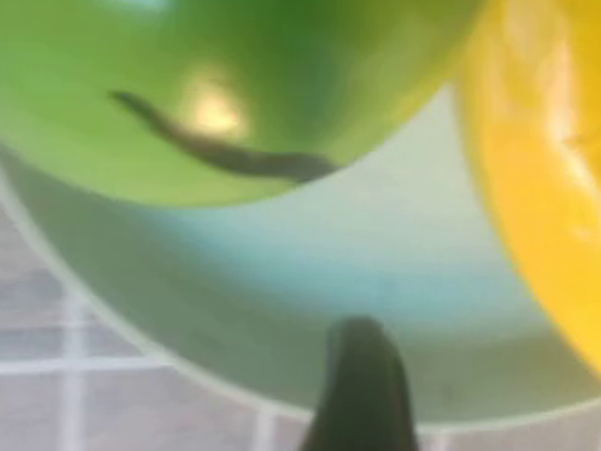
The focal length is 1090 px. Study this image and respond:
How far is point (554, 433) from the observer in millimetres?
248

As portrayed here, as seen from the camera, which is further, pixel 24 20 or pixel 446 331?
pixel 446 331

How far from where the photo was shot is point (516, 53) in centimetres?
15.3

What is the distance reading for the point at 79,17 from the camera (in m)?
0.107

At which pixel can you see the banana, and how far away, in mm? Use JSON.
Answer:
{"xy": [583, 108], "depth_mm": 155}

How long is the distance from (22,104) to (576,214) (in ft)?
0.279

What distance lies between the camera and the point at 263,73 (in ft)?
0.363

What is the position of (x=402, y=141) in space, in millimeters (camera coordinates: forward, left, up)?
(202, -19, 15)

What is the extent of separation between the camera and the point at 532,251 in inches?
6.73

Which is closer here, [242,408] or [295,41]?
[295,41]

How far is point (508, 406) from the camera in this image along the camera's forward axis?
0.210 meters

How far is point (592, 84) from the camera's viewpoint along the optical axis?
0.153 m

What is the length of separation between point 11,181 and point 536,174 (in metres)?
0.081

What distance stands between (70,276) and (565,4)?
0.088 m

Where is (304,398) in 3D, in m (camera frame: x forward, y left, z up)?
(0.201, -0.001, -0.032)

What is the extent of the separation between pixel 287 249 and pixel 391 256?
0.068 ft

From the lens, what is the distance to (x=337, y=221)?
20.5cm

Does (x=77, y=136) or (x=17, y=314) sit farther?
(x=17, y=314)
